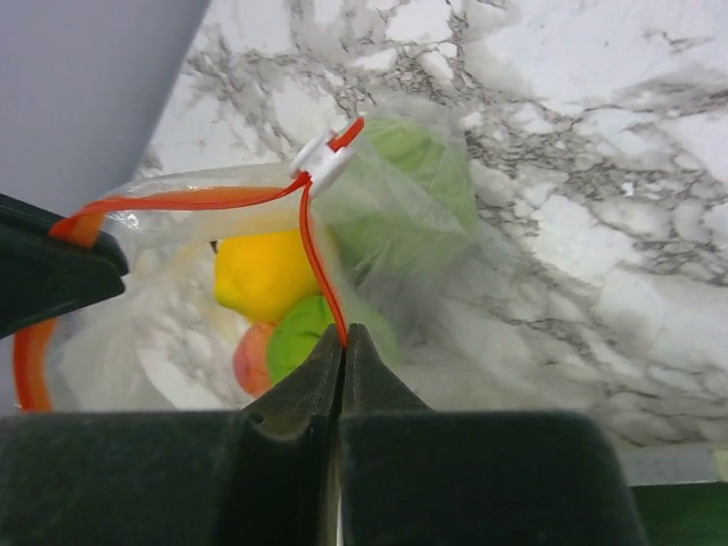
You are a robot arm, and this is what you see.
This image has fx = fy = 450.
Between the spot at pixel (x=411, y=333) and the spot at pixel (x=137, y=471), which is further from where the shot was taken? the spot at pixel (x=411, y=333)
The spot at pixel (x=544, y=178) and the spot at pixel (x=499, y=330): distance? roughly 10.2 cm
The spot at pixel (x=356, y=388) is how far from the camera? roughly 8.9 cm
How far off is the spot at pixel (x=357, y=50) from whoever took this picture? roughly 37.1 cm
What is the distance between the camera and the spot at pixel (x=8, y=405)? roughly 61.1 cm
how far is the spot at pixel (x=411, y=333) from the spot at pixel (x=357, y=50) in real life roughly 23.8 cm
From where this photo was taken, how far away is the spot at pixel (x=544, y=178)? roughly 28.4 cm
